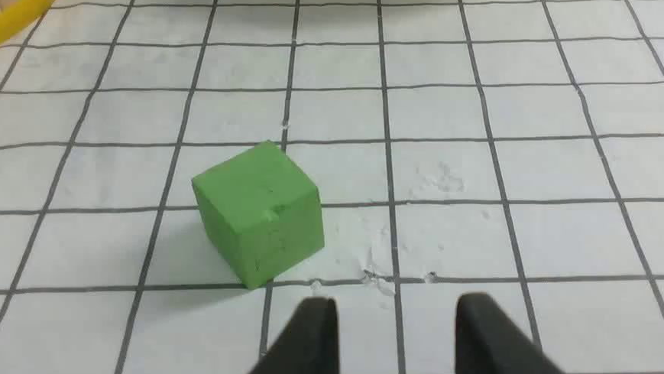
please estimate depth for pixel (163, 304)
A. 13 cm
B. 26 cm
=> B. 26 cm
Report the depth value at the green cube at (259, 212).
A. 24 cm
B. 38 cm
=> A. 24 cm
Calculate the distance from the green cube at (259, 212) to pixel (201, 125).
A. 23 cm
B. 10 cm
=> B. 10 cm
